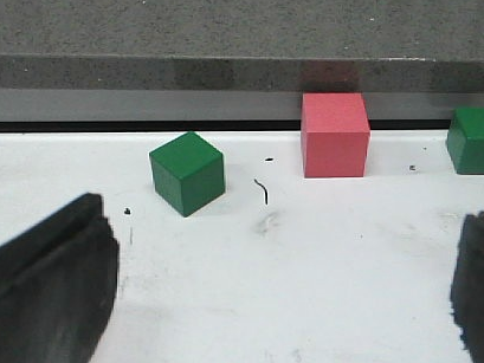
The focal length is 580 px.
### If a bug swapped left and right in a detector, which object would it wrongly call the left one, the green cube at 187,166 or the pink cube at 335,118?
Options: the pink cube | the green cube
the pink cube

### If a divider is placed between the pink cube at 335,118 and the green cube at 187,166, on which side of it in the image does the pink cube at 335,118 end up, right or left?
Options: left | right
right

